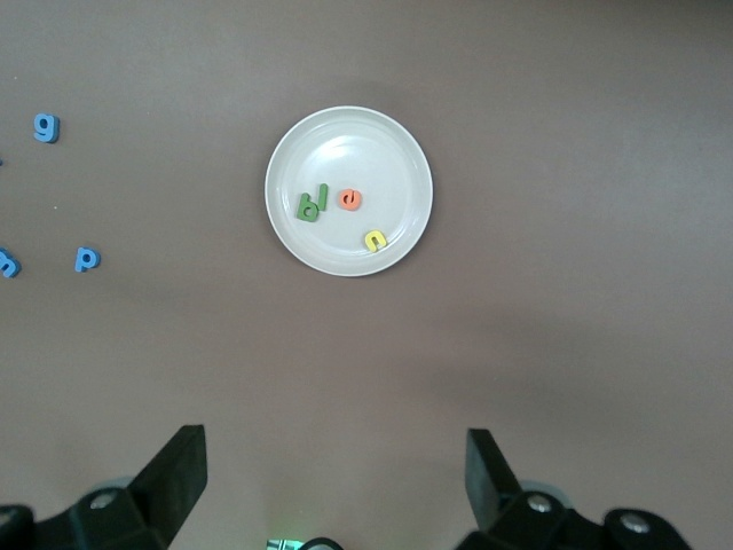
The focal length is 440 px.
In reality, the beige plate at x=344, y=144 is 20.1 centimetres wide.
